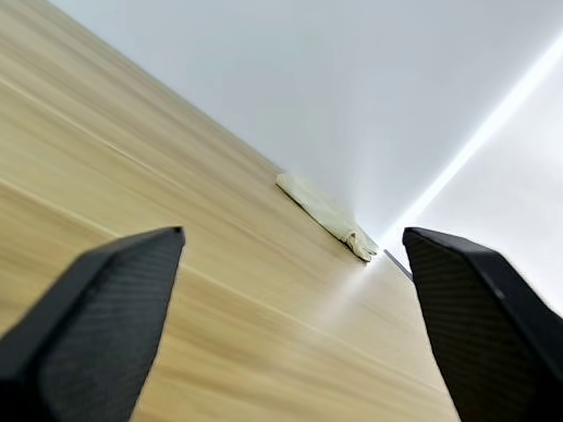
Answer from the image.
The surface at column 229, row 106 is how far from the camera? No need to be exact. Reply in plain English.
=> The picture puts the surface at column 229, row 106 at a depth of 25 inches.
Tell me the distance from the viewpoint to the surface at column 256, row 158. No need to be exact. Reply in plain English.
=> The z-distance from the camera to the surface at column 256, row 158 is 26 inches.
What's the as-the-crow-flies distance from the surface at column 169, row 20 to the surface at column 229, row 106? No need to be exact. Reply in plain English.
=> The estimated distance from the surface at column 229, row 106 to the surface at column 169, row 20 is 7 inches.
